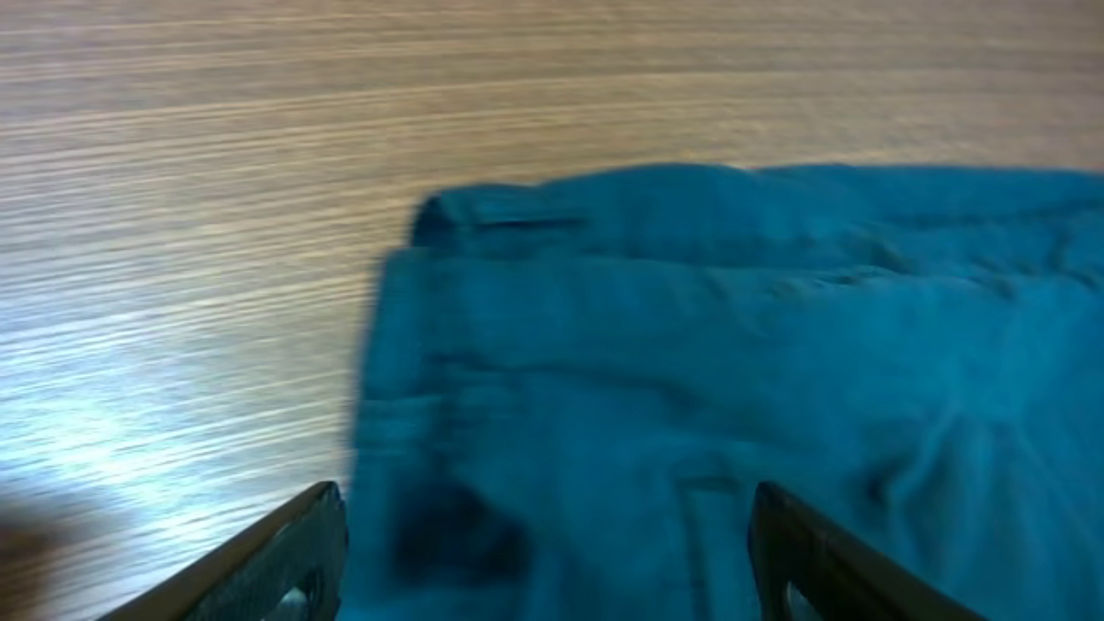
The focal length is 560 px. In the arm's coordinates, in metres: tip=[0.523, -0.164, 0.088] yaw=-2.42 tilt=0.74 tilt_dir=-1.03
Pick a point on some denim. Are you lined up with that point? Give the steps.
Denim: pixel (727, 347)
Where the gripper would land, going straight down: (500, 489)
Offset right in the image ~ 0.085 m
Offset up in the image ~ 0.052 m
Image right, in the arm's axes = (cos(yaw), sin(yaw)) = (cos(-2.42), sin(-2.42)) = (-0.751, -0.661)
Image up, in the arm's axes = (-sin(yaw), cos(yaw)) = (0.661, -0.751)
Move = offset right * image right + offset up * image up = 0.085 * (-0.751, -0.661) + 0.052 * (0.661, -0.751) = (-0.029, -0.095) m
Target = tip + move = (0.523, -0.164) + (-0.029, -0.095) = (0.494, -0.259) m
Distance to move = sqrt((-0.029)**2 + (-0.095)**2) = 0.099 m
Lined up (within 0.02 m)? 0.099 >= 0.02, so no
